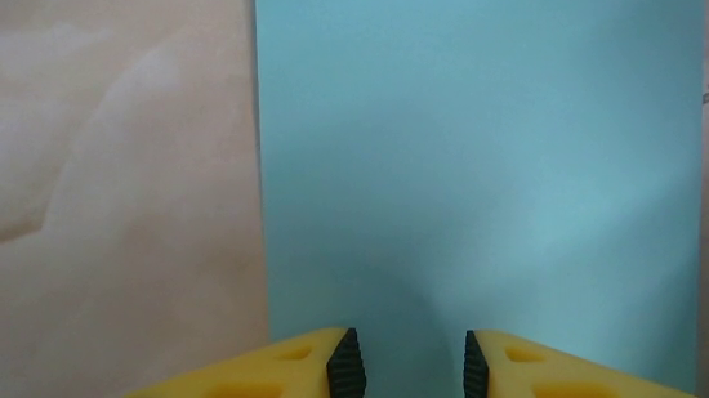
**Question:** What's the fingertip-to-target distance if the target is the paper at x=480, y=22? [millimeters] Answer in a sentence.
**Answer:** Right now, the paper at x=480, y=22 is 67 mm from the gripper tips.

